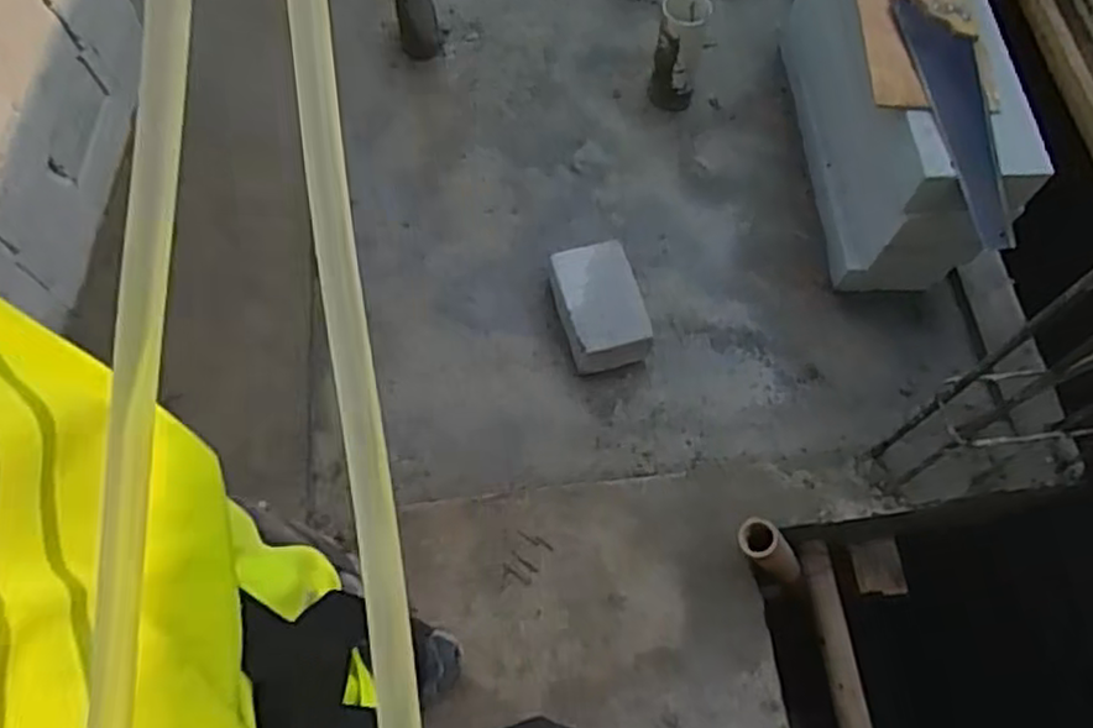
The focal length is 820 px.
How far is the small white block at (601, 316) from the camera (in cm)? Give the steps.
Edge pixels: (578, 247), (618, 370)
Actual span ≈ 22.8 cm
Span in pixels = √((618 - 578)² + (370 - 247)²) = 129 px
Depth = focal length · actual span / span in pixels = 820 · 22.8 / 129 = 144.9 cm
